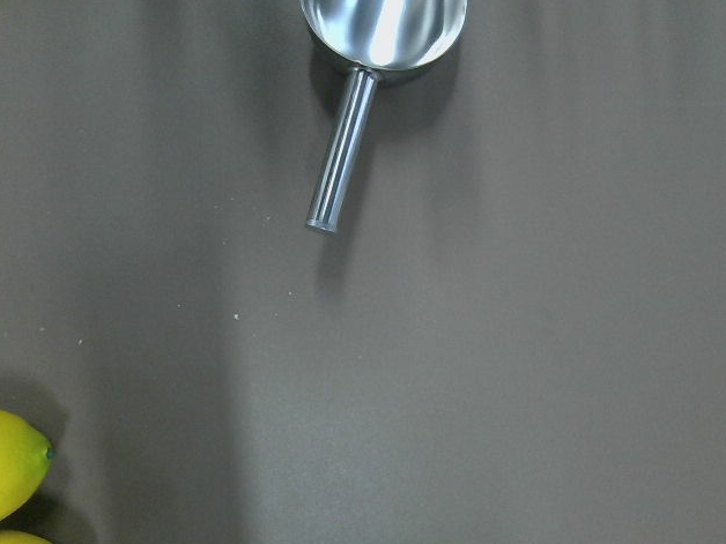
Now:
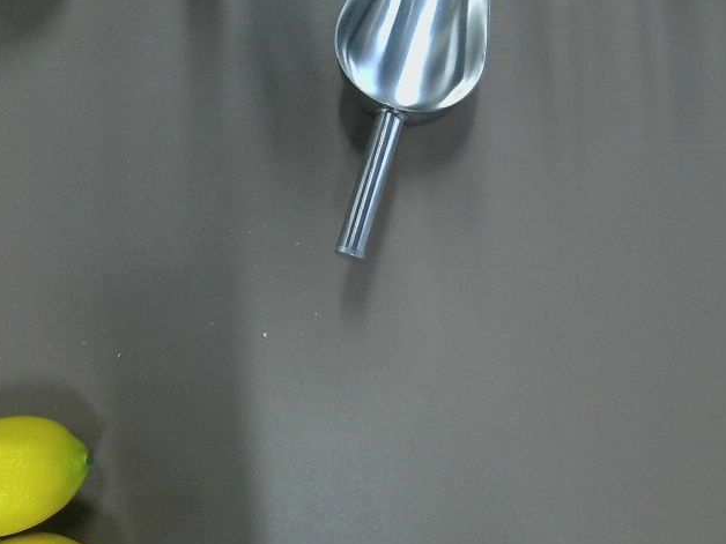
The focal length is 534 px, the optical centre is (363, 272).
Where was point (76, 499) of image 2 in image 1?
[40, 494]
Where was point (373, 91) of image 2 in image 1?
[344, 49]
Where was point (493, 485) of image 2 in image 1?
[481, 468]
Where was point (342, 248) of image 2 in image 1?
[312, 222]
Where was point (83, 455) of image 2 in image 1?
[43, 449]
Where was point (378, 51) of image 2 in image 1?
[349, 5]
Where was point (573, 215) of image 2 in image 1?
[564, 181]
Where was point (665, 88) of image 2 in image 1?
[661, 42]
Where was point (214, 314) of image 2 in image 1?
[181, 296]
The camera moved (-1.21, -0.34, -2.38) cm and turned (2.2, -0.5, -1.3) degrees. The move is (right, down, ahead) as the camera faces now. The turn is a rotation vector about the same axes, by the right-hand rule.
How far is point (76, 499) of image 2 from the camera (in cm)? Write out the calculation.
Same point in image 1: (40, 494)
Lens distortion: small
Without the rotation = (40, 494) rotated by (-2.2, 0.5, 1.3) degrees = (36, 510)
Disparity in x = 36 − 76 = -40 px
Pixels from centre = 36 − 363 = -327 px
Depth = (focal length × move right − pixels from centre × move ahead) / disparity = (534 × (-1.21) − (-327) × (-2.38)) / (-40) = (-646.14 − 778.26) / (-40) = -1424.4 / (-40) = 35.6 cm
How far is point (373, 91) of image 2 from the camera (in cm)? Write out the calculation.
Same point in image 1: (344, 49)
Lens distortion: small
Without the rotation = (344, 49) rotated by (-2.2, 0.5, 1.3) degrees = (354, 72)
Disparity in x = 354 − 373 = -19 px
Pixels from centre = 354 − 363 = -9 px
Depth = (focal length × move right − pixels from centre × move ahead) / disparity = (534 × (-1.21) − (-9) × (-2.38)) / (-19) = (-646.14 − 21.42) / (-19) = -667.56 / (-19) = 35.1 cm
